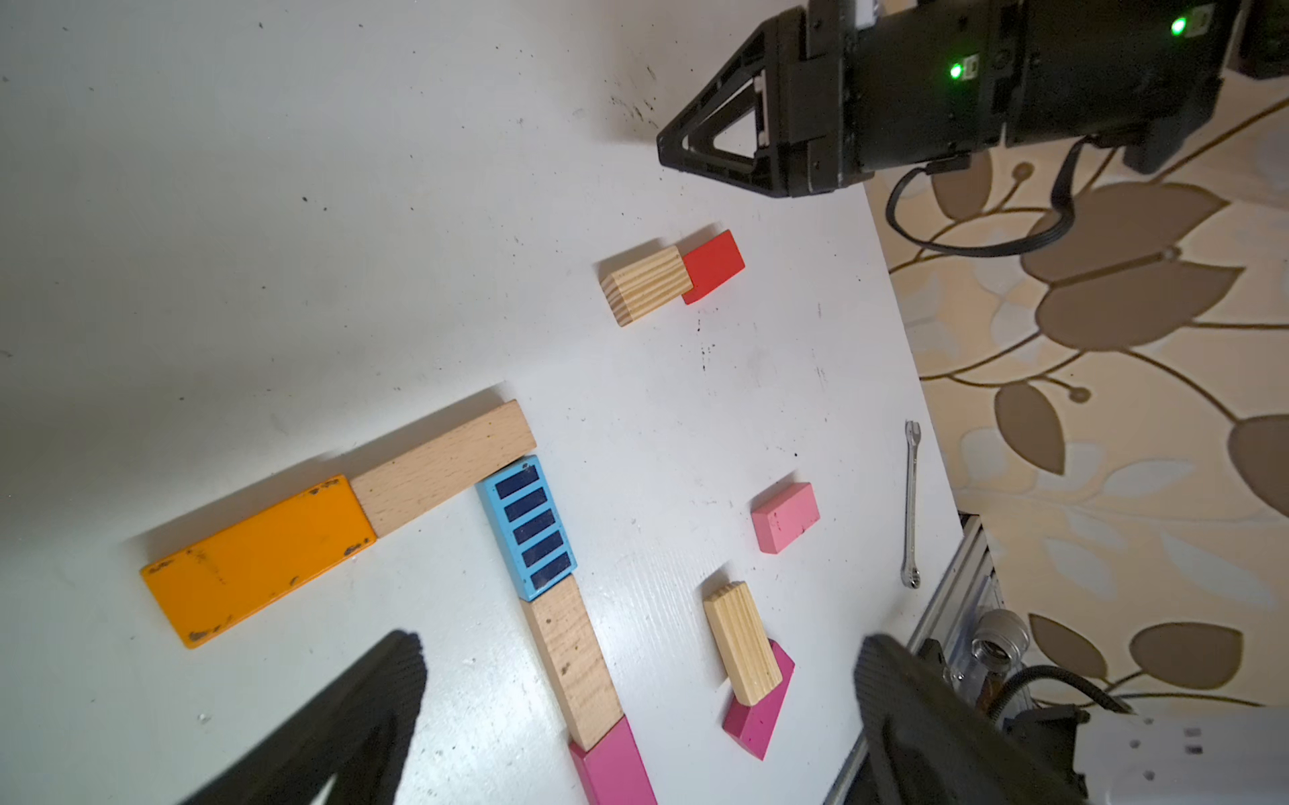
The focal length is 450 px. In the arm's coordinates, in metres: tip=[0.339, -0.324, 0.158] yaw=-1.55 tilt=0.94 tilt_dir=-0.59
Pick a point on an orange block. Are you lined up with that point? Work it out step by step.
Orange block: pixel (257, 557)
Going straight down, the gripper lands at: (452, 588)
Error right in the picture ~ -0.070 m
Error up in the picture ~ 0.016 m
Picture right, in the arm's axes = (cos(yaw), sin(yaw)) = (cos(-1.55), sin(-1.55)) = (0.021, -1.000)
Picture up, in the arm's axes = (-sin(yaw), cos(yaw)) = (1.000, 0.021)
Move = error right * picture right + error up * picture up = -0.070 * (0.021, -1.000) + 0.016 * (1.000, 0.021) = (0.015, 0.070) m
Target = tip + move = (0.339, -0.324) + (0.015, 0.070) = (0.354, -0.254) m
Length of the move = sqrt(0.015**2 + 0.070**2) = 0.072 m
Lined up (within 0.02 m)? 0.072 >= 0.02, so no
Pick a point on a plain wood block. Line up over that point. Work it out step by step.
Plain wood block: pixel (444, 467)
Going straight down, the gripper lands at: (452, 588)
Error right in the picture ~ -0.013 m
Error up in the picture ~ 0.048 m
Picture right, in the arm's axes = (cos(yaw), sin(yaw)) = (cos(-1.55), sin(-1.55)) = (0.021, -1.000)
Picture up, in the arm's axes = (-sin(yaw), cos(yaw)) = (1.000, 0.021)
Move = error right * picture right + error up * picture up = -0.013 * (0.021, -1.000) + 0.048 * (1.000, 0.021) = (0.048, 0.014) m
Target = tip + move = (0.339, -0.324) + (0.048, 0.014) = (0.387, -0.310) m
Length of the move = sqrt(0.048**2 + 0.014**2) = 0.050 m
Lined up before moving (within 0.02 m)? 0.050 >= 0.02, so no
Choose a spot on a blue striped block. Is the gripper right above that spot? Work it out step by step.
Blue striped block: pixel (531, 525)
Going straight down, the gripper lands at: (452, 588)
Error right in the picture ~ 0.029 m
Error up in the picture ~ 0.025 m
Picture right, in the arm's axes = (cos(yaw), sin(yaw)) = (cos(-1.55), sin(-1.55)) = (0.021, -1.000)
Picture up, in the arm's axes = (-sin(yaw), cos(yaw)) = (1.000, 0.021)
Move = error right * picture right + error up * picture up = 0.029 * (0.021, -1.000) + 0.025 * (1.000, 0.021) = (0.026, -0.028) m
Target = tip + move = (0.339, -0.324) + (0.026, -0.028) = (0.365, -0.352) m
Length of the move = sqrt(0.026**2 + (-0.028)**2) = 0.038 m
Lined up (within 0.02 m)? 0.038 >= 0.02, so no
